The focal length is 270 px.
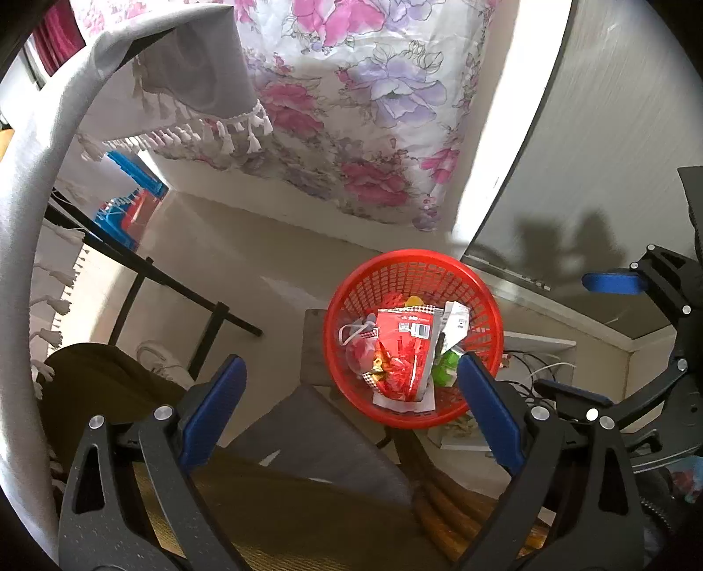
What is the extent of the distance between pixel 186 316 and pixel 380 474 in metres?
0.804

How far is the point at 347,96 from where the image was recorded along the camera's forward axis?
26.7cm

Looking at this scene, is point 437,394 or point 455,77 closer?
point 455,77

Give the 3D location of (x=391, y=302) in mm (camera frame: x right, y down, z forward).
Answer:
(54, 31, 382)

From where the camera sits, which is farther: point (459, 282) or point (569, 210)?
point (569, 210)

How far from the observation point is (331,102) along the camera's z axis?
28.7cm

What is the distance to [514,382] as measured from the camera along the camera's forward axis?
1.805ft

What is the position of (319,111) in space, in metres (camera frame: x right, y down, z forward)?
(-0.046, -0.230, 0.315)

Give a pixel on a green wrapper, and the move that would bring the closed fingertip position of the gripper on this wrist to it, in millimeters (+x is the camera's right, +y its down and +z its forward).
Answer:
(445, 374), offset (117, 82, 182)

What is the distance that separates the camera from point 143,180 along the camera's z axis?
0.877 metres

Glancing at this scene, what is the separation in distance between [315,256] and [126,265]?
546 millimetres

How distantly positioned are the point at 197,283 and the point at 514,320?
3.299 ft

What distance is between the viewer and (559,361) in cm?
55.5

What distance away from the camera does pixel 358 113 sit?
0.282 metres

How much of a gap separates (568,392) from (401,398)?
20.3 cm

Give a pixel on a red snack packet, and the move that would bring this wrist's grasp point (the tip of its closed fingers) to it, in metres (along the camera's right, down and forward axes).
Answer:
(404, 352), offset (0.055, 0.042, 0.152)

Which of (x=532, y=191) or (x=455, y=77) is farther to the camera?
(x=532, y=191)

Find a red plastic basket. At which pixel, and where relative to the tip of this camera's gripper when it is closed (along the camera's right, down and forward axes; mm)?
(478, 281), offset (152, -34, 172)

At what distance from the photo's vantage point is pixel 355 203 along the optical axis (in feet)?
1.456

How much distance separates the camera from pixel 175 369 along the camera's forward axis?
47.8cm

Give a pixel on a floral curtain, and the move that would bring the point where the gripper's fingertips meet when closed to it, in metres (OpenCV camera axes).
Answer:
[352, 110], offset (-0.001, -0.242, 0.152)

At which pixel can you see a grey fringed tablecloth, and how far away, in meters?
(189, 84), 0.163 meters
